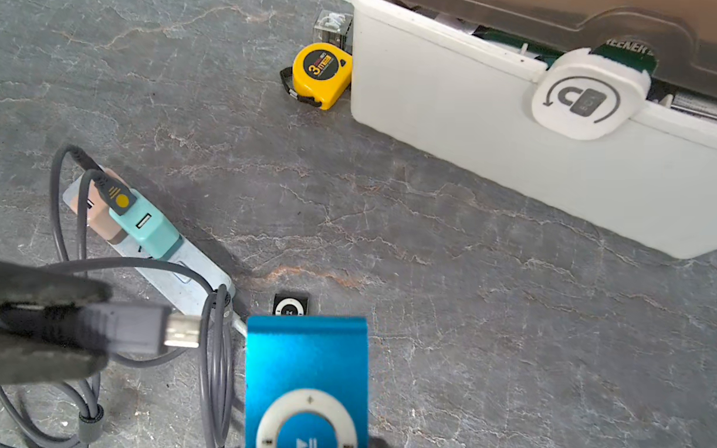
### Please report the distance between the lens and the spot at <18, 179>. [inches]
13.6

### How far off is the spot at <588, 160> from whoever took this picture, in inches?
12.3

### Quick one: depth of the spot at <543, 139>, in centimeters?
31.0

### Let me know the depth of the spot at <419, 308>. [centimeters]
33.4

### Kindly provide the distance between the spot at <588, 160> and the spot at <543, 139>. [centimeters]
3.4

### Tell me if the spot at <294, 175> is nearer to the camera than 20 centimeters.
no

